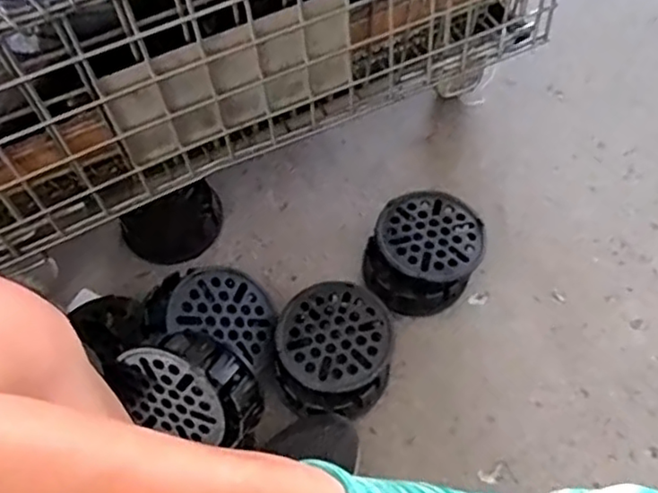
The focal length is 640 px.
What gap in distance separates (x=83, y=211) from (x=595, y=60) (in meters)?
0.747

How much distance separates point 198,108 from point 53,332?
351 mm

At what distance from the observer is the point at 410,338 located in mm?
782

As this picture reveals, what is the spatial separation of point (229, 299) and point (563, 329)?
0.402m

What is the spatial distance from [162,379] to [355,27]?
16.26 inches

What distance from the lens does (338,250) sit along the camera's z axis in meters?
0.826

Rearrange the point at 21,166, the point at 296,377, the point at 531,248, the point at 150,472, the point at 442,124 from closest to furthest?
the point at 150,472 → the point at 21,166 → the point at 296,377 → the point at 531,248 → the point at 442,124

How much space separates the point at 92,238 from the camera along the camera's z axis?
83.1cm

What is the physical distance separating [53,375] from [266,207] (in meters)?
0.578

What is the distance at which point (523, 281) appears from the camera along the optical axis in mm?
805

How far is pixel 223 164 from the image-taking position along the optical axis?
2.341ft

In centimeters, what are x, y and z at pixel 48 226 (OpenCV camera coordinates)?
(-29.0, -2.1, 66.4)

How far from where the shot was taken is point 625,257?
0.809 m

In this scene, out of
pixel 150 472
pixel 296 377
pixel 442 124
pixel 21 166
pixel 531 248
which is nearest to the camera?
pixel 150 472

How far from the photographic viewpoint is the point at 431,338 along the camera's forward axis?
2.566 feet

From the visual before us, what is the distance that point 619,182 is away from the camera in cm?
86.6

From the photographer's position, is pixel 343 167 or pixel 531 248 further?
pixel 343 167

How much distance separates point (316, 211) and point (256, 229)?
0.279 ft

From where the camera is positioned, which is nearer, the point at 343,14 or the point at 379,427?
the point at 343,14

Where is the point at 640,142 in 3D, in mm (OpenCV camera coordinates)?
(433, -145, 889)

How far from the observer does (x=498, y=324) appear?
783mm

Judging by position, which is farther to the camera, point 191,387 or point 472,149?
point 472,149

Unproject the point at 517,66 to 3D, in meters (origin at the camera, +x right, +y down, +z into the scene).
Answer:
(0.275, -0.262, 0.935)
